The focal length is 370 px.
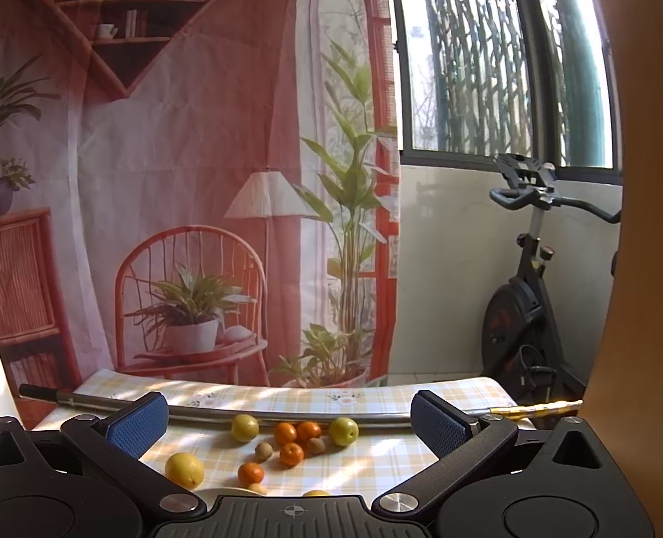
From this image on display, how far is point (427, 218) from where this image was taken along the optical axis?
5.309 feet

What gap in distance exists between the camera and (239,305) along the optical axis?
99.0 centimetres

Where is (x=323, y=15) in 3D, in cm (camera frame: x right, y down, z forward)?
(-0.1, -79.0, 96.2)

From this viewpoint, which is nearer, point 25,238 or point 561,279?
point 25,238

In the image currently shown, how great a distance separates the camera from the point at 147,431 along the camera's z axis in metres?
0.098

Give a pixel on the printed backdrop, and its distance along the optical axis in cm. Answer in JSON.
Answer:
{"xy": [187, 167], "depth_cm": 83.8}

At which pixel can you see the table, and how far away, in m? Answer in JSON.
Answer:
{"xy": [386, 461], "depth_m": 0.522}

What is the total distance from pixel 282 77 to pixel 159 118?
35.7 cm

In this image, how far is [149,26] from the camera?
69.7cm

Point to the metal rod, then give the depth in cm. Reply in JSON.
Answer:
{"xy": [262, 417], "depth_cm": 59.2}

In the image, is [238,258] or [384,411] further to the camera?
[238,258]

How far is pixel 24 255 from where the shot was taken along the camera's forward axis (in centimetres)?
63.5

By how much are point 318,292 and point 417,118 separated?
1.067 metres

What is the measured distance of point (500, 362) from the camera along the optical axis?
53.49 inches

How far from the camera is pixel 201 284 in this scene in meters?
0.914

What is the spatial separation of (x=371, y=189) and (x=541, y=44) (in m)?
1.385

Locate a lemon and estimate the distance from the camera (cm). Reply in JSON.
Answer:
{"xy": [183, 469], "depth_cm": 42.3}

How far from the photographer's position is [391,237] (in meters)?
1.259

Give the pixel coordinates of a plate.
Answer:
[220, 492]

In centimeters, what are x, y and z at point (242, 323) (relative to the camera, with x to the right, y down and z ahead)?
(-24.5, 15.0, 100.5)

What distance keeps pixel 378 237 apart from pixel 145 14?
0.970 m

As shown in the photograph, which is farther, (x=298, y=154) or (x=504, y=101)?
(x=504, y=101)
